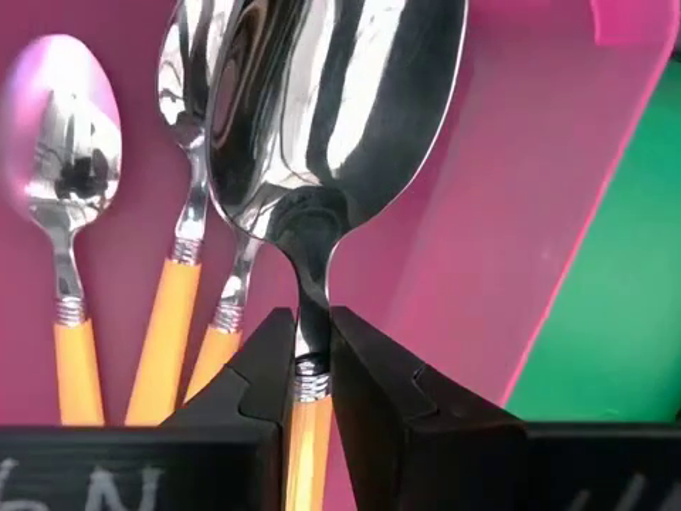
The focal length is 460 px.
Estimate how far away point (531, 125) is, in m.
0.139
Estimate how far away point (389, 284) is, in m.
0.190
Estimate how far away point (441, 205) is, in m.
0.175
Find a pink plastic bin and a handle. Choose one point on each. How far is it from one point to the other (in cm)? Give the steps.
Pink plastic bin: pixel (450, 270), depth ≈ 16.7 cm
Handle: pixel (153, 398), depth ≈ 18.9 cm
Offset in the image plane ≈ 12.5 cm
Depth offset = 18.9 - 16.7 = 2.2 cm
Total distance = sqrt(offset in the image plane^2 + depth offset^2) = sqrt(12.5^2 + 2.2^2) = 12.7 cm
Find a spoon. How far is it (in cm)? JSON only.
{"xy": [56, 115], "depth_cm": 15.2}
